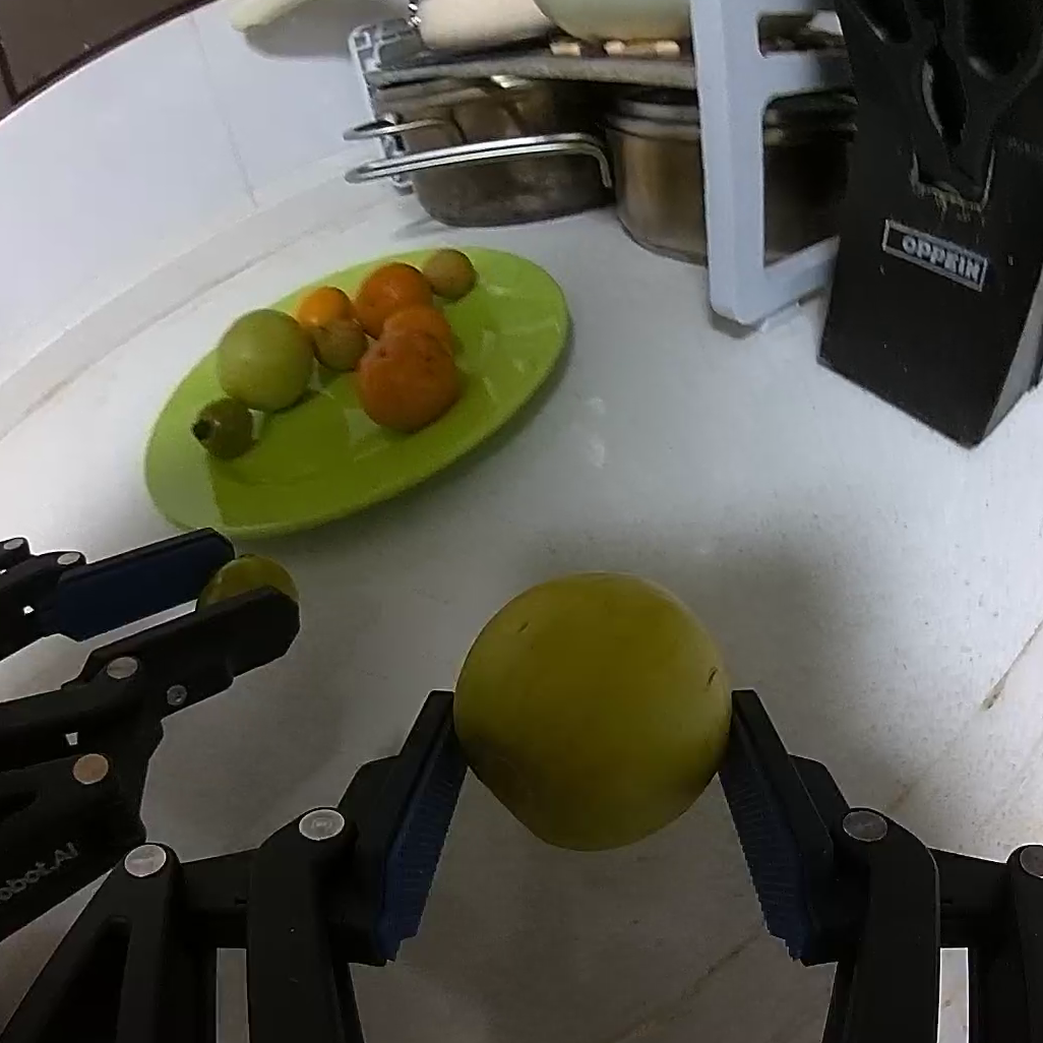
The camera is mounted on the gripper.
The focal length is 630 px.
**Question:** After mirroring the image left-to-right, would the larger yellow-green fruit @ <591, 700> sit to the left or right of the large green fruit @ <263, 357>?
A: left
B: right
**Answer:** A: left

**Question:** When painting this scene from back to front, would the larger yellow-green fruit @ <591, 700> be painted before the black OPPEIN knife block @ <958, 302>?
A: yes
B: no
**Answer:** B: no

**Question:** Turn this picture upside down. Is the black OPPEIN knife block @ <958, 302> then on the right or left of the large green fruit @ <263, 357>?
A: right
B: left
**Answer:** B: left

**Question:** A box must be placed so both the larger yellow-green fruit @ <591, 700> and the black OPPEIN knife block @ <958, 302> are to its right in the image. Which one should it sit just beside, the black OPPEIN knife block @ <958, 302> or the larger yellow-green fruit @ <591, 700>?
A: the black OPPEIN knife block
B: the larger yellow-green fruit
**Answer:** B: the larger yellow-green fruit

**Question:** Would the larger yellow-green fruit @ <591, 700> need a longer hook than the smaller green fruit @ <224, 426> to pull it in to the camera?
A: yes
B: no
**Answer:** B: no

